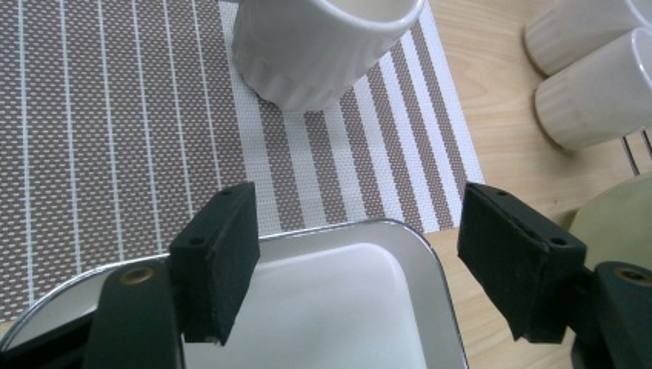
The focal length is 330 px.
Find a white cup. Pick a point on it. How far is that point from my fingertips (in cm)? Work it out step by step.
Where the fingertips would meet: pixel (354, 206), depth: about 11.4 cm
White cup: pixel (594, 99), depth: about 22.0 cm
Ahead = object depth - fingertip depth = 22.0 - 11.4 = 10.6 cm
Right of the fingertips: about 16.8 cm
Down from the fingertips: about -6.4 cm
Total distance = sqrt(ahead^2 + right^2 + down^2) = sqrt(10.6^2 + 16.8^2 + (-6.4)^2) = 20.9 cm
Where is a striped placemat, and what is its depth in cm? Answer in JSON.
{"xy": [139, 128], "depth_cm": 13.6}
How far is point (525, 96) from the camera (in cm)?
26.2
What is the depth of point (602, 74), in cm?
21.4
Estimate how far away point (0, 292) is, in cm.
10.6
